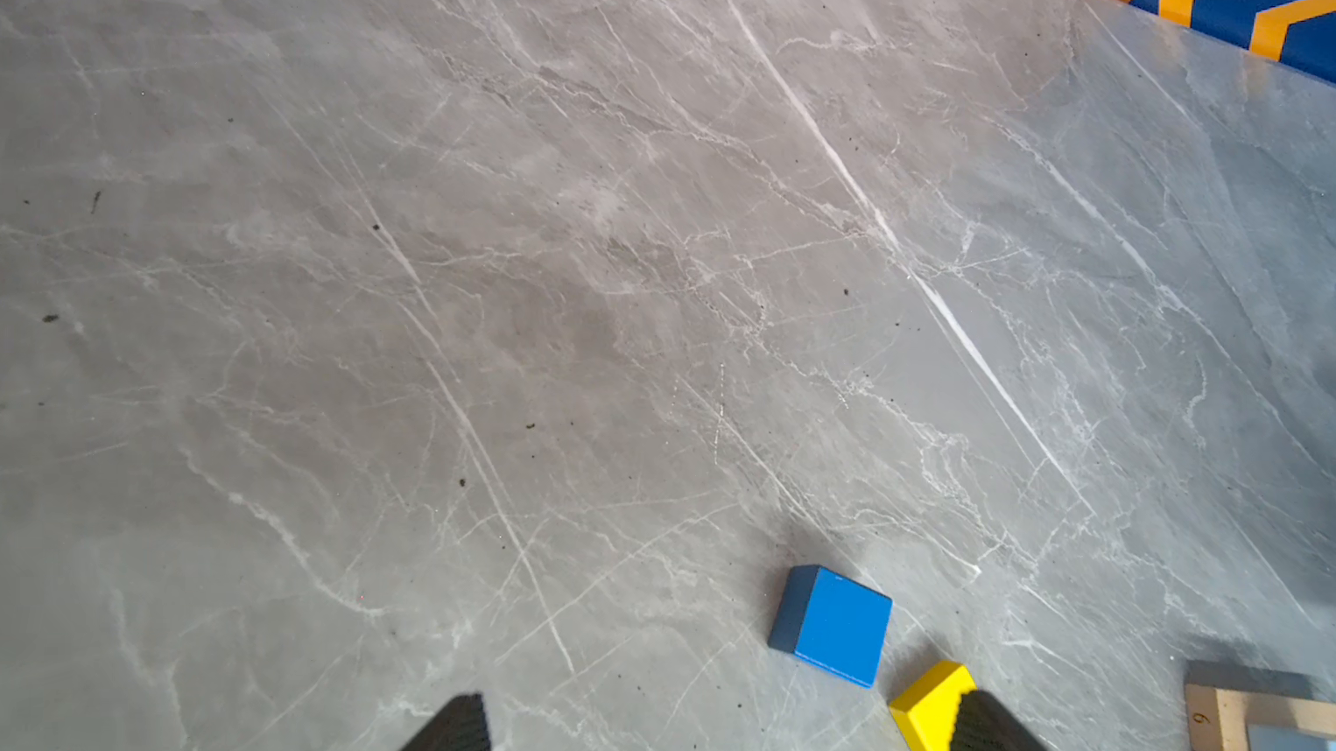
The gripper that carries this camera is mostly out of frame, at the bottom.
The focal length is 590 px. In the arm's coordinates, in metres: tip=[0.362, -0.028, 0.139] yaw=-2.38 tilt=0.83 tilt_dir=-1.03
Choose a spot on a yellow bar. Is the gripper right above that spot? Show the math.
Yellow bar: at (927, 717)
Where the gripper would land: (633, 664)
Offset right in the image ~ 0.107 m
Offset up in the image ~ -0.018 m
Image right, in the arm's axes = (cos(yaw), sin(yaw)) = (cos(-2.38), sin(-2.38)) = (-0.724, -0.690)
Image up, in the arm's axes = (-sin(yaw), cos(yaw)) = (0.690, -0.724)
Move = offset right * image right + offset up * image up = 0.107 * (-0.724, -0.690) + (-0.018) * (0.690, -0.724) = (-0.090, -0.061) m
New position = tip + move = (0.362, -0.028) + (-0.090, -0.061) = (0.272, -0.089) m
Length of the move = sqrt((-0.090)**2 + (-0.061)**2) = 0.109 m
Lined up (within 0.02 m)? 0.109 >= 0.02, so no
